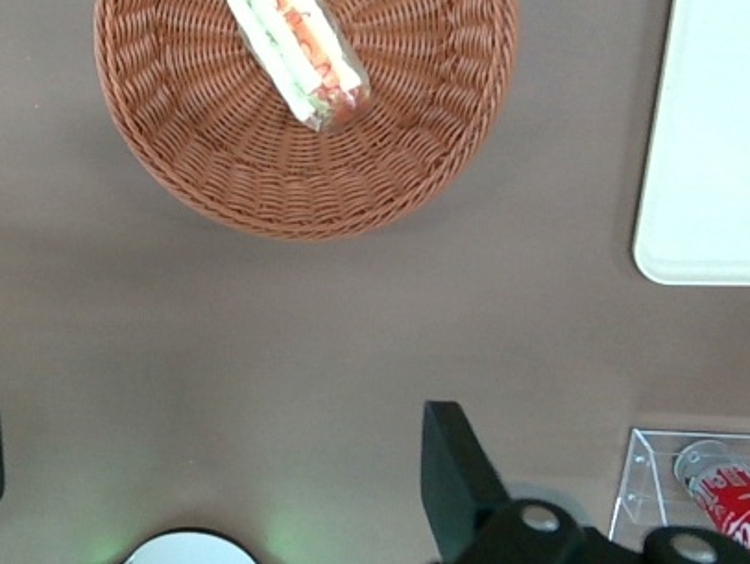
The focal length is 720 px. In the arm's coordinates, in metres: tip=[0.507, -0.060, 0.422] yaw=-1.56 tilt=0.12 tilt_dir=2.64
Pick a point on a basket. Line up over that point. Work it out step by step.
Basket: pixel (433, 34)
Spot straight below the gripper: (282, 107)
Offset right in the picture ≈ 0.112 m
Offset up in the picture ≈ 0.056 m
Picture right, in the arm's axes = (cos(yaw), sin(yaw)) = (cos(-1.56), sin(-1.56)) = (0.011, -1.000)
Picture up, in the arm's axes = (-sin(yaw), cos(yaw)) = (1.000, 0.011)
Move = offset right × picture right + offset up × picture up = 0.112 × (0.011, -1.000) + 0.056 × (1.000, 0.011) = (0.057, -0.111) m
New position = tip + move = (0.507, -0.060) + (0.057, -0.111) = (0.564, -0.171) m
Length of the move = √(0.057² + (-0.111)²) = 0.125 m
Already lined up (within 0.02 m)? 0.125 ≥ 0.02, so no
